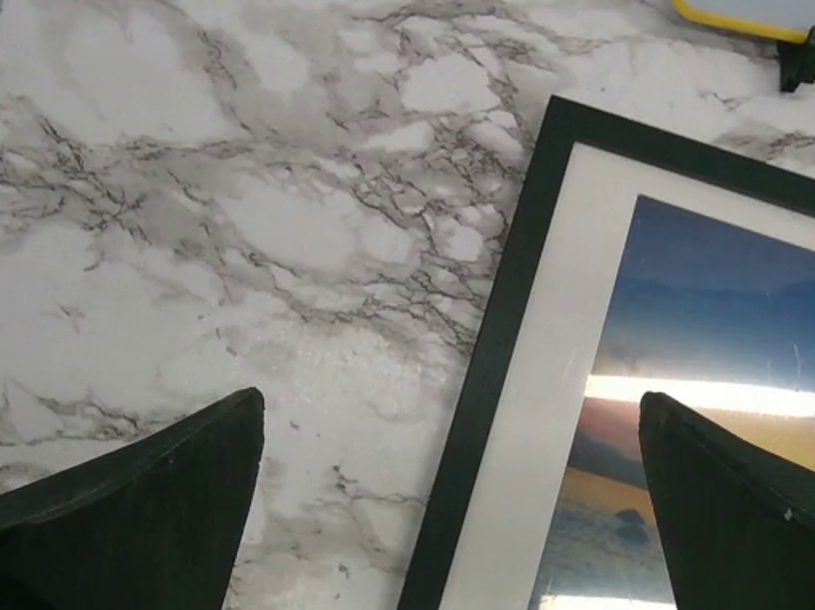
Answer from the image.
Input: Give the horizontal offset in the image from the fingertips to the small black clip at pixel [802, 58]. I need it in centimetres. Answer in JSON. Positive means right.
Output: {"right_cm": 20.3}
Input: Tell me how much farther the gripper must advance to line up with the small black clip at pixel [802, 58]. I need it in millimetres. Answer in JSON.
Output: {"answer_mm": 284}
